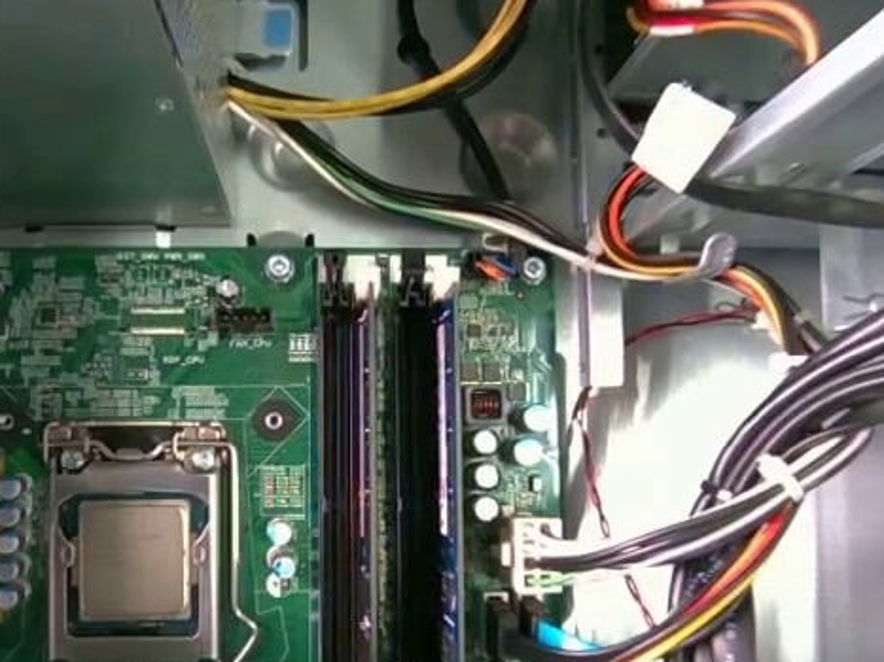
Question: Distance of the motherboard at (x=84, y=515) relative to the silver square processor at (x=135, y=566), in cm? Reply in plain English.
Answer: My estimate is 2.0cm.

Question: width check, the silver square processor at (x=135, y=566) vs 1.4cm: is it wider
Answer: Yes

